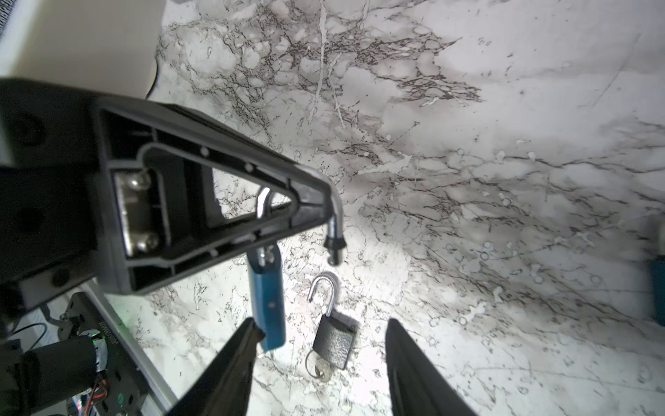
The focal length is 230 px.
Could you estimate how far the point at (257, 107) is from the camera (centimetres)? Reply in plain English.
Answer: The point at (257, 107) appears at a camera distance of 27.6 cm.
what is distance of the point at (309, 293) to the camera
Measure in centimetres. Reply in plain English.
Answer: The estimated depth of the point at (309, 293) from the camera is 21.9 cm.
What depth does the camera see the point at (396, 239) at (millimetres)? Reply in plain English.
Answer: The distance between the lens and the point at (396, 239) is 196 mm.
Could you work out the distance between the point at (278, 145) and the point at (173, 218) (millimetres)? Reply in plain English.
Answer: The actual distance between the point at (278, 145) and the point at (173, 218) is close to 178 mm.
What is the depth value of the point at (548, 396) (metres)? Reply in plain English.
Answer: The camera sees the point at (548, 396) at a depth of 0.148 m.
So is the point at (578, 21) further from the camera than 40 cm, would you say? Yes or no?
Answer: no
